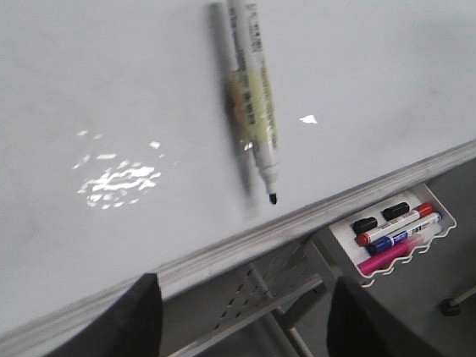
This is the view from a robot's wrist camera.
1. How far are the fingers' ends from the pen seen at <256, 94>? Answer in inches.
6.1
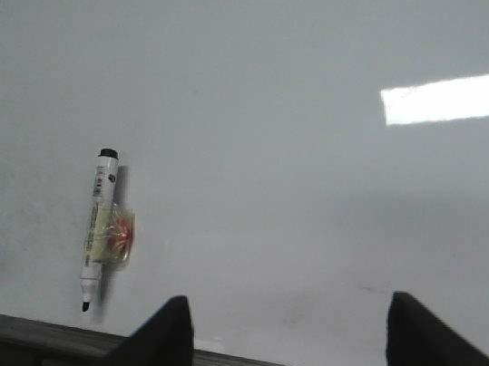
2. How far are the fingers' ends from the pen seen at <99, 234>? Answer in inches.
11.4
